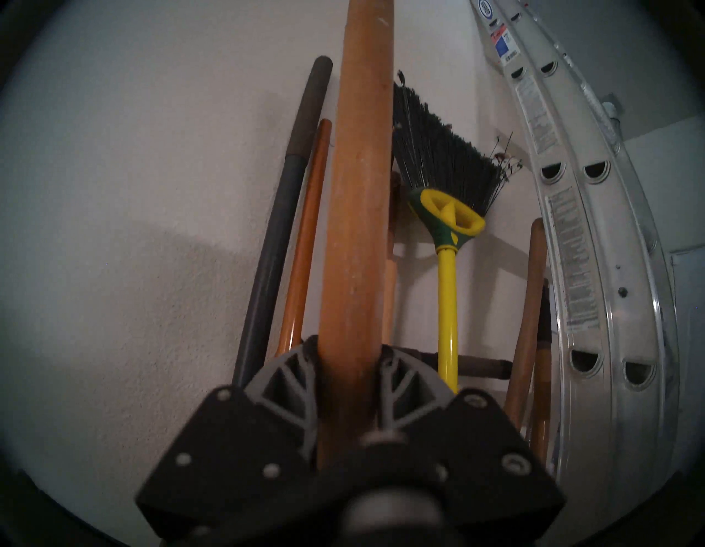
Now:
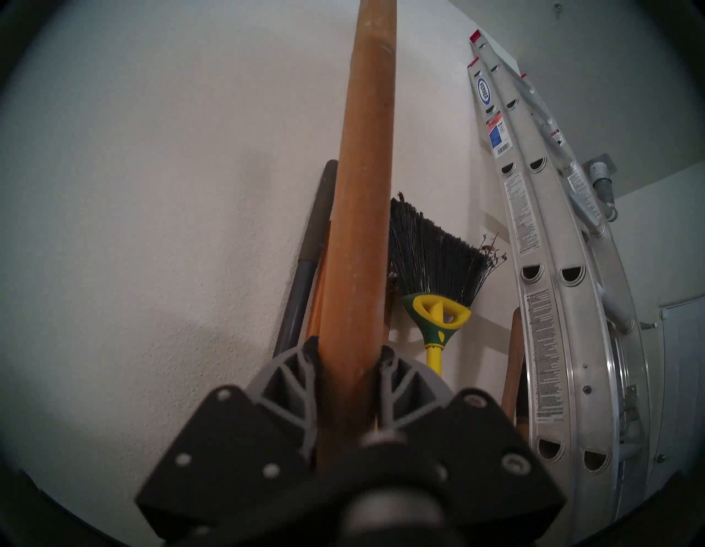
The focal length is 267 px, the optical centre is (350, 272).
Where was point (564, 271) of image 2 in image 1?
[587, 169]
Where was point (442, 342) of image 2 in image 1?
[455, 245]
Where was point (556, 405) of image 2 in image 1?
[589, 310]
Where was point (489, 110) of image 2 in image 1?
[493, 24]
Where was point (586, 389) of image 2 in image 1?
[622, 292]
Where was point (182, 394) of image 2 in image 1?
[161, 311]
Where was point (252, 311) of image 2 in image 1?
[236, 218]
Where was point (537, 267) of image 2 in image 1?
[557, 166]
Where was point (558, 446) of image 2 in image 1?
[595, 356]
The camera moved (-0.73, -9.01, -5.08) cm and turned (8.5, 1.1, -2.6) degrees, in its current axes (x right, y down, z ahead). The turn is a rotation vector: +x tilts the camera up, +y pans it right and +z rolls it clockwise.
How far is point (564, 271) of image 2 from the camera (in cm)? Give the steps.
In image 1: (587, 169)
Lens distortion: too large to triangulate
Estimated depth ~ 44.1 cm
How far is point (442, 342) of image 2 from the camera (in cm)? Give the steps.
In image 1: (455, 245)
Lens distortion: small
With the camera's turn undone = (455, 245) rotated by (-8.5, -1.1, 2.6) degrees = (449, 289)
Shift in y = 289 - 342 = -53 px
Pixels from centre = 289 - 272 = 17 px
Depth = (focal length * move down - pixels from centre * move ahead) / shift = (267 * (-9.01) - 17 * (-5.08)) / (-53) = (-2405.67 - (-86.36)) / (-53) = -2319.31 / (-53) = 43.8 cm
